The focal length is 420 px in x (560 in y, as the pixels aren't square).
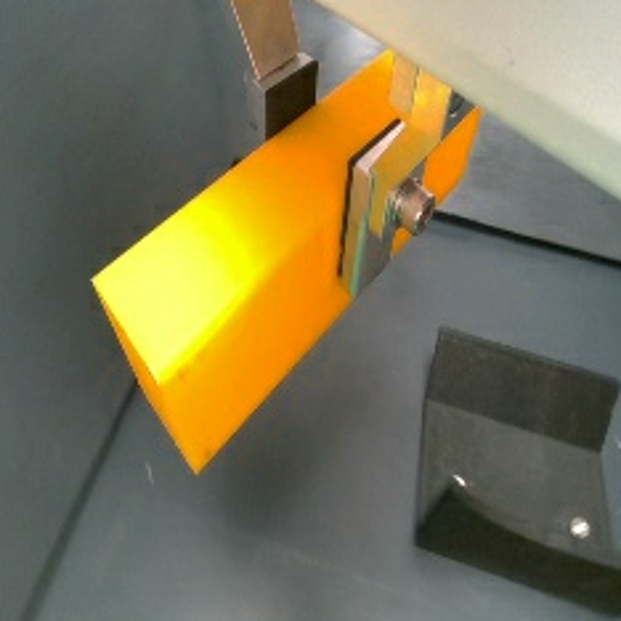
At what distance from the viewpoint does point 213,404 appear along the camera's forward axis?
0.124 meters

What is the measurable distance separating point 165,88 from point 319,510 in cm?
28.9

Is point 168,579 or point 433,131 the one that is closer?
point 433,131

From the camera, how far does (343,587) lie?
24.8 centimetres

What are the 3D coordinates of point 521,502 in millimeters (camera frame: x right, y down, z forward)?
(136, 93, 270)

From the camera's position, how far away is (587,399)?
284 millimetres

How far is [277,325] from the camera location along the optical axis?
131 mm

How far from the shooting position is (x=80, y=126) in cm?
29.1

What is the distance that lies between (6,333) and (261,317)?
203mm

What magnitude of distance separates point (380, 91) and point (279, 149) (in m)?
0.044

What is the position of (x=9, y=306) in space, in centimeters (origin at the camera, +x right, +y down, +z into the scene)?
(-18.1, -0.2, 24.1)

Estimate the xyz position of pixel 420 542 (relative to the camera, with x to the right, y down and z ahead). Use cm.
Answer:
(6.7, 10.7, 25.6)

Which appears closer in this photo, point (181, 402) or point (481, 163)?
point (181, 402)

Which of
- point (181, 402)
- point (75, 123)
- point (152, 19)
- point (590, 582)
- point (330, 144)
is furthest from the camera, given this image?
point (152, 19)

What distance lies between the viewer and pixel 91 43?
0.306 metres

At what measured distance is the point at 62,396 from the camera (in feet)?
0.843

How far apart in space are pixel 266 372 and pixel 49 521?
7.59 inches

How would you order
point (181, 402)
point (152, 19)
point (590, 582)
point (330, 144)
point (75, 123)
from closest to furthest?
point (181, 402), point (330, 144), point (590, 582), point (75, 123), point (152, 19)

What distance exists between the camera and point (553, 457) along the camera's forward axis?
0.286 metres

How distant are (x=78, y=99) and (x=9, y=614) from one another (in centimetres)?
25.1

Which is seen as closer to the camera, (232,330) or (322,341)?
(232,330)

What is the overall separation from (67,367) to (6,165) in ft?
0.333

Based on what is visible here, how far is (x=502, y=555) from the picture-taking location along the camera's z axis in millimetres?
235
